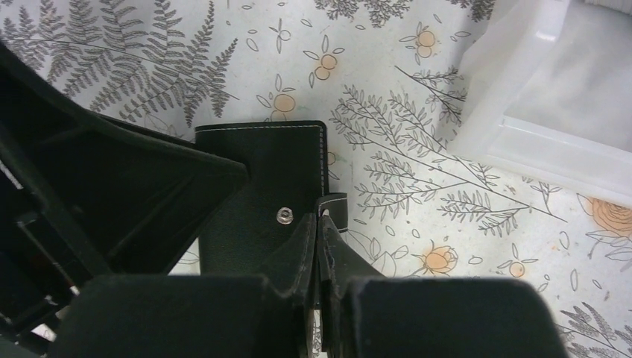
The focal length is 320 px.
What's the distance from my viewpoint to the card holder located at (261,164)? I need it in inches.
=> Depth: 6.8 inches.
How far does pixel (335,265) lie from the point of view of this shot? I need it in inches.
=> Looks like 3.4 inches.
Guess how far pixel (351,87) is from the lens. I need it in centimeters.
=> 19.4 centimeters.
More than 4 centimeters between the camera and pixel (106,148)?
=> Yes.
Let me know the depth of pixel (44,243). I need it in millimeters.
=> Maybe 87 millimeters.
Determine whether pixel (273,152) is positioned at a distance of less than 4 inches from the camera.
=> No.
